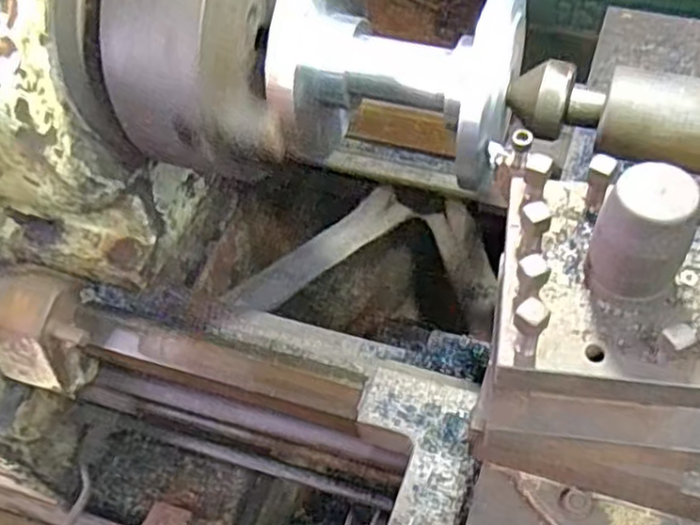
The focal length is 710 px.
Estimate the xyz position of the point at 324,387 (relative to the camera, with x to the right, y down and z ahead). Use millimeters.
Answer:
(-24, 121, 675)

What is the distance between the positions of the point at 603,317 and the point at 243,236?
2.194ft

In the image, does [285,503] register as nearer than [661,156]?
No

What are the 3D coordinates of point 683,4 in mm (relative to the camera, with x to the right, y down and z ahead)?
(877, -674, 1859)

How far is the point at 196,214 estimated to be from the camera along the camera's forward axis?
844 mm

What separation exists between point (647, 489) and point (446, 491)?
0.564ft

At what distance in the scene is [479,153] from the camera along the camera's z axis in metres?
0.535

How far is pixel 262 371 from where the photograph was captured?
2.301 ft

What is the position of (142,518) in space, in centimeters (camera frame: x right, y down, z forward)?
(-30.9, 38.4, 105.1)

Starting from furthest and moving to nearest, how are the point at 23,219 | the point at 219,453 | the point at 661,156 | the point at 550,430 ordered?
the point at 219,453, the point at 23,219, the point at 661,156, the point at 550,430

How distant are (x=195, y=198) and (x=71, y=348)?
214 millimetres

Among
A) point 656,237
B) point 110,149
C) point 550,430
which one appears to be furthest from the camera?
point 110,149

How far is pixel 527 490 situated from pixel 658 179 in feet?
0.842

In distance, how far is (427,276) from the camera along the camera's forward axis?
3.625 ft

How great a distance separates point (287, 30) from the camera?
54.5 cm

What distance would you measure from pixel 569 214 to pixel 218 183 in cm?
53.7

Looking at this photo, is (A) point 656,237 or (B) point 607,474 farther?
(B) point 607,474

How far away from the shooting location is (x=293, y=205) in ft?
3.457

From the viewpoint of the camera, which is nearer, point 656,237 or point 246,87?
point 656,237

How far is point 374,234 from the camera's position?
36.17 inches

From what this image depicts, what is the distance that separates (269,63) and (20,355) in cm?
41.6

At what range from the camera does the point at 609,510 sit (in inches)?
18.73

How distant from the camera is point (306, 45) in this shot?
1.812 ft
